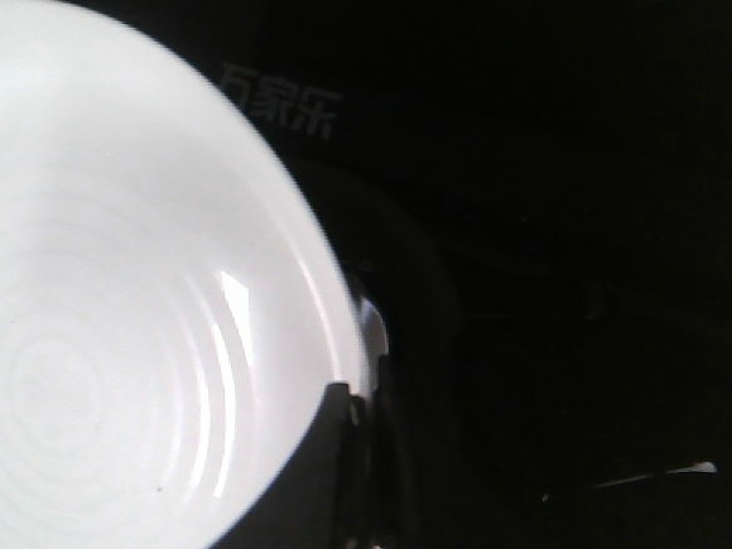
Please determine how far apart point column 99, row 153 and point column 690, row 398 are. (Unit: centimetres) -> Just about 16.0 centimetres.
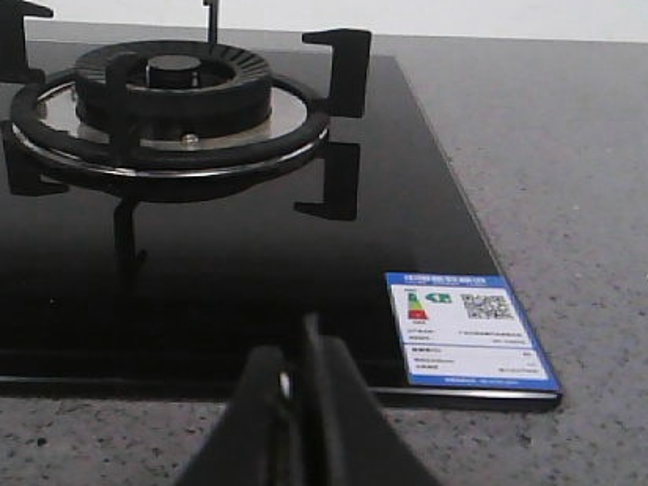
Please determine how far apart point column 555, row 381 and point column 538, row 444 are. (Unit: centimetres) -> Just about 2.4 centimetres.
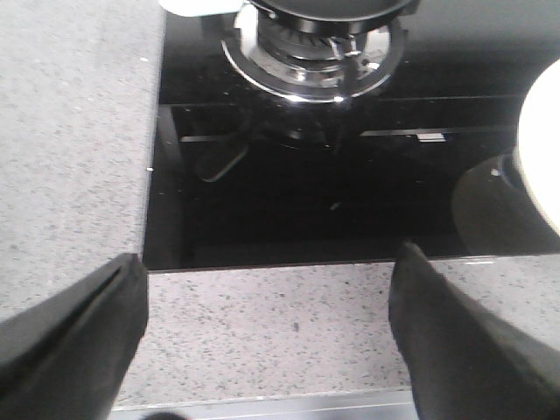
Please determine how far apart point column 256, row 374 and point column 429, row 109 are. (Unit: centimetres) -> Just about 27.0 centimetres.
